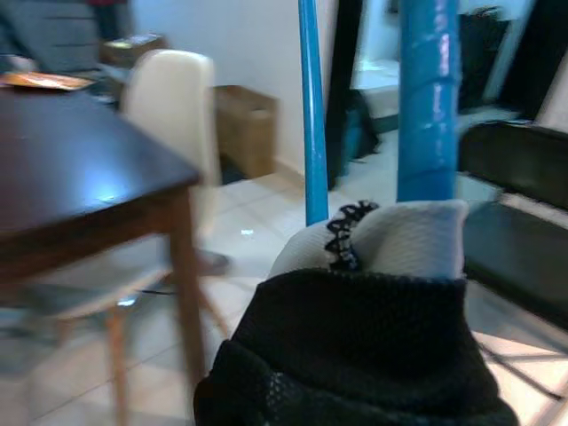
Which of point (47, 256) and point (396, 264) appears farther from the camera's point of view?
point (47, 256)

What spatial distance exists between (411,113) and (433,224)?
2.2 centimetres

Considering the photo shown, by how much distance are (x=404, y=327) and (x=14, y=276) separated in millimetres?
469

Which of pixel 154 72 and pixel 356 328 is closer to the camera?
pixel 356 328

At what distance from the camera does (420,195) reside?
7.0 cm

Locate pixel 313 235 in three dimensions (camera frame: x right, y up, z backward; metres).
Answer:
(0.007, -0.005, -0.084)

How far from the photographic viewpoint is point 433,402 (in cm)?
6.3

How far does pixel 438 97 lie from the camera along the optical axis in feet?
0.226

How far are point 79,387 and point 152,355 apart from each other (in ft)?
0.625

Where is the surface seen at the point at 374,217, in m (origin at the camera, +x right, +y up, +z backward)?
(0.018, -0.001, -0.074)

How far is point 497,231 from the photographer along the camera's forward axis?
0.988 meters

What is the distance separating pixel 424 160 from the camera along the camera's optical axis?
2.75 inches

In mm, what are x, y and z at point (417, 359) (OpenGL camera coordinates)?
(24, -27, -65)

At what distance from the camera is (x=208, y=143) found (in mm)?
840

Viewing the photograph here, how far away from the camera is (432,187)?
69mm

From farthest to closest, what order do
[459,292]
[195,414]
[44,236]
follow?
[44,236] → [195,414] → [459,292]

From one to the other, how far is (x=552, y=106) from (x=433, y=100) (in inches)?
50.64

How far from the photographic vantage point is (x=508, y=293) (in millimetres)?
873

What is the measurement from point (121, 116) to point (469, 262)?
88.0 cm

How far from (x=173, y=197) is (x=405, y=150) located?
0.460 m

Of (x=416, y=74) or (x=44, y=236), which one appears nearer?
(x=416, y=74)

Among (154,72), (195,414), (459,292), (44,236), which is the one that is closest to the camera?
(459,292)

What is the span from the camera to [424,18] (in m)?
0.070
